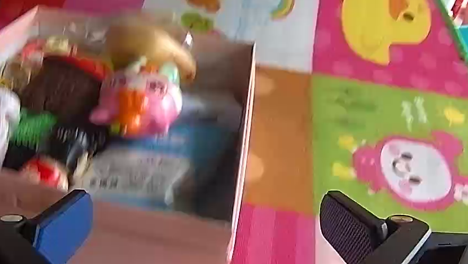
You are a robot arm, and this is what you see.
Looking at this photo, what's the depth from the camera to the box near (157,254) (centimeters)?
17.4 cm.
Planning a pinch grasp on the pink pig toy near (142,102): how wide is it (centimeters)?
4.9 cm.
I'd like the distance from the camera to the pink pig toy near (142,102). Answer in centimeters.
23.0 cm.
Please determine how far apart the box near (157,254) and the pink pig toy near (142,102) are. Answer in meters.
0.089 m.
